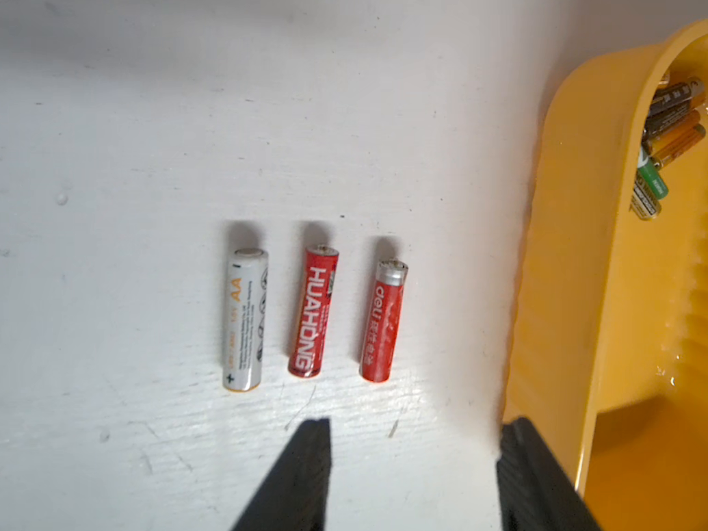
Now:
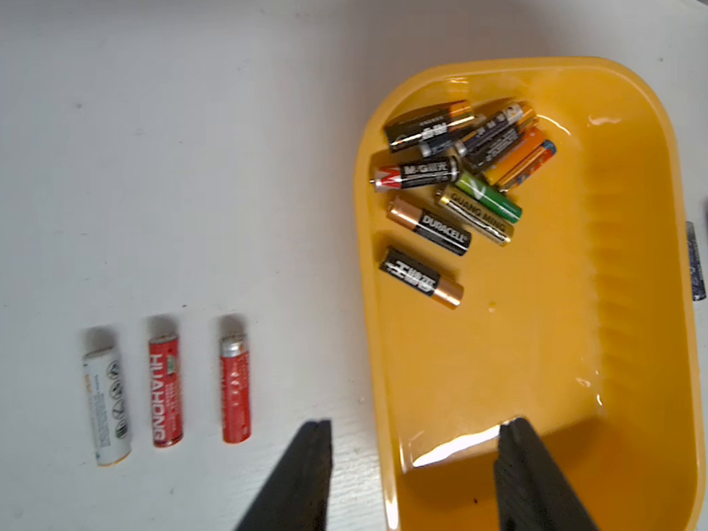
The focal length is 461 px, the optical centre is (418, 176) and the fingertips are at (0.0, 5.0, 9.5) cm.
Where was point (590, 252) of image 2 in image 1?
[699, 241]
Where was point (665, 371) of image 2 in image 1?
out of view
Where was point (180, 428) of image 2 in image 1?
[321, 358]
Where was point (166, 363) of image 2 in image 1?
[328, 280]
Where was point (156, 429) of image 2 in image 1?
[300, 355]
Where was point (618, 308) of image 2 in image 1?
out of view
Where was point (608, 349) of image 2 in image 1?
[694, 335]
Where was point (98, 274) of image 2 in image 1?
[255, 160]
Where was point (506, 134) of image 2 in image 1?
[681, 108]
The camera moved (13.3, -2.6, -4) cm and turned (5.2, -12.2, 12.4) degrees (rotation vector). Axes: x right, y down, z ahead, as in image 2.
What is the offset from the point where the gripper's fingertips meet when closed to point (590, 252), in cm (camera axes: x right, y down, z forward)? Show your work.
Match in image 1: (699, 241)
Lens distortion: small
With the camera's turn undone = (699, 241) rotated by (-5.2, 12.2, -12.4) degrees = (875, 213)
Shift in x = 875 − 590 = 285 px
Pixels from centre = 875 − 418 = 457 px
Depth = (focal length × move right − pixels from centre × move ahead) ÷ shift = (461 × 13.3 − 457 × (-4)) ÷ 285 = (6131.3 − (-1828)) ÷ 285 = 7959.3 ÷ 285 = 27.9 cm
Right of the camera ≈ 10.4 cm
Down from the camera ≈ 4.3 cm
From the fingertips = (right, down, depth) − fingertips = (10.4, 4.3, 27.9) − (0.0, 5.0, 9.5) = (10.4, -0.7, 18.4) cm
Between the fingers? no
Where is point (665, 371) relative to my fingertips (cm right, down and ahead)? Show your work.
Match in image 1: out of view, so can't triangulate
Depth ≈ 23.7 cm
Right of the camera ≈ 12.7 cm
Down from the camera ≈ 9.4 cm
From the fingertips = (right, down, depth) − fingertips = (12.7, 9.4, 23.7) − (0.0, 5.0, 9.5) = (12.7, 4.4, 14.2) cm
Between the fingers? no
